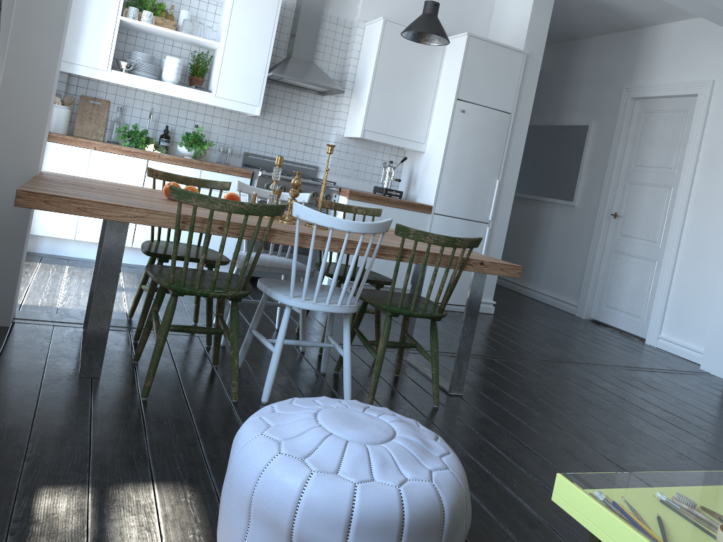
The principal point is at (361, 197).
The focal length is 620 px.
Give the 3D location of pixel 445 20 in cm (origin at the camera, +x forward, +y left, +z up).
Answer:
(594, -81, 169)

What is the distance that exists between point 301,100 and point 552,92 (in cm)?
353

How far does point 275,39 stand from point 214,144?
117cm

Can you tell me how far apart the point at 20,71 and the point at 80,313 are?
128cm

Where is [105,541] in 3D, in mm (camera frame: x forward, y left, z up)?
(1509, 621, -837)

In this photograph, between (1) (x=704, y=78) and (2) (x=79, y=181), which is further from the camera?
(1) (x=704, y=78)

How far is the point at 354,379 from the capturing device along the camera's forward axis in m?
3.11

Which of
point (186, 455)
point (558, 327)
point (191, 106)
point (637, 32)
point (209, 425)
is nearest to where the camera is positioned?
point (186, 455)

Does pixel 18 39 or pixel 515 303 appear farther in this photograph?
pixel 515 303

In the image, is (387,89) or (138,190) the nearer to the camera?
(138,190)

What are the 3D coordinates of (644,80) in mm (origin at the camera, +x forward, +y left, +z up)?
(6336, -2882, 1191)

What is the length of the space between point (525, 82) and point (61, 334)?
14.1ft

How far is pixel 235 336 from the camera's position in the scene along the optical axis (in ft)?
8.32

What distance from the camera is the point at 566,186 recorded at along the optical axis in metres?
7.07

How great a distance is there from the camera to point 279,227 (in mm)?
2634

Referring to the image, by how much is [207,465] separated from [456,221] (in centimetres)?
369

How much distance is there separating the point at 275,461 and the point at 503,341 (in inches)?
139

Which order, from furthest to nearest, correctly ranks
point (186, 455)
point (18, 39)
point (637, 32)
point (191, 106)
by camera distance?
point (637, 32) → point (191, 106) → point (18, 39) → point (186, 455)

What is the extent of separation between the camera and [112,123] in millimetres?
4949

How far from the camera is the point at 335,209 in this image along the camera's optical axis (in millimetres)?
3838

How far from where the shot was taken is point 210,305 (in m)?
3.15

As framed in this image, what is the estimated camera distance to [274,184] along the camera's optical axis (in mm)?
3059

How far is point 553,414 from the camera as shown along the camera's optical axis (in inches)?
124
